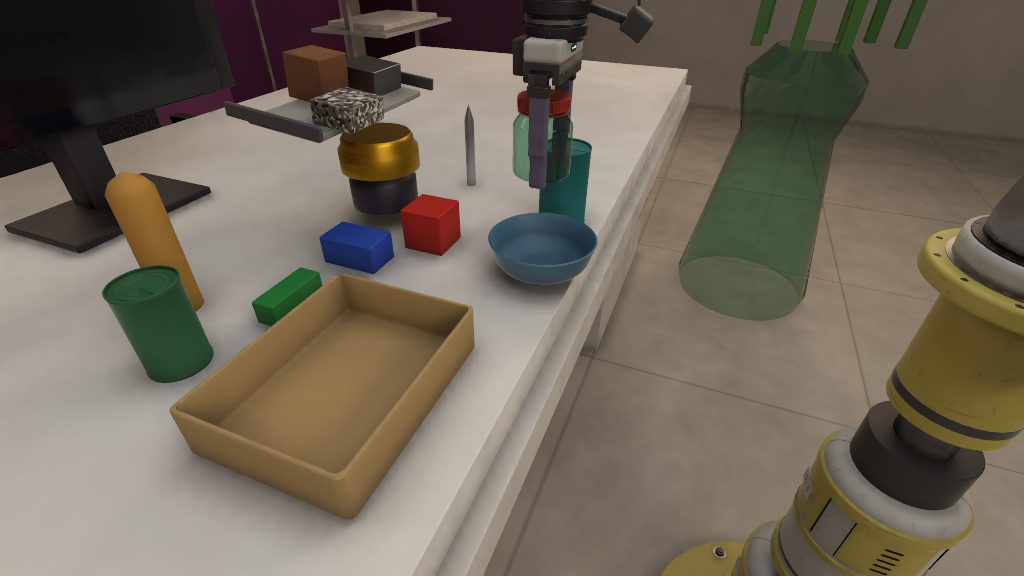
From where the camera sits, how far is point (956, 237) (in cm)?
47.3

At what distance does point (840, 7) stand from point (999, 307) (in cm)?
396.4

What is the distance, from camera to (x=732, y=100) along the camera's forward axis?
12.852 feet

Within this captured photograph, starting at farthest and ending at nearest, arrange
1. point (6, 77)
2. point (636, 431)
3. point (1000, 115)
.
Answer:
point (1000, 115), point (636, 431), point (6, 77)

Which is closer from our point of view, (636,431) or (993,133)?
(636,431)

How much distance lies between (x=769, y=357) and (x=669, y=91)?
2.952 feet

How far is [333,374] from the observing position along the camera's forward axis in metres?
0.51

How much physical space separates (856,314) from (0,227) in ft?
7.53

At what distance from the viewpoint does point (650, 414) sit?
4.722ft

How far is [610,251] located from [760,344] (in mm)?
1133

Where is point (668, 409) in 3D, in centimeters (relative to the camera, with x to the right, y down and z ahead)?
(45.2, 35.1, 145.5)

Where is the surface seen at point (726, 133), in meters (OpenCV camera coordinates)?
(1.493, -1.076, 3.509)

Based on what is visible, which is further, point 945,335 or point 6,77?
point 6,77

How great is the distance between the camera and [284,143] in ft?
3.52

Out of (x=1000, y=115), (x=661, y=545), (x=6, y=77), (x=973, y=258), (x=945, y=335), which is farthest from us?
(x=1000, y=115)

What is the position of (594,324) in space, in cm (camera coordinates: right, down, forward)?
(26.1, 11.5, 159.4)

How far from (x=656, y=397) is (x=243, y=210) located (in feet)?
3.89

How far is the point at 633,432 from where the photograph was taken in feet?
4.55

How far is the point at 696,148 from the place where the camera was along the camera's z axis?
3.25 m

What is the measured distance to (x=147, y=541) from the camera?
0.37 meters

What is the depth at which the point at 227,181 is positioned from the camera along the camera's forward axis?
0.91 meters

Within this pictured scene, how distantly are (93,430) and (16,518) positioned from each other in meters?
0.08

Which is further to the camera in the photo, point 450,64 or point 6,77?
point 450,64
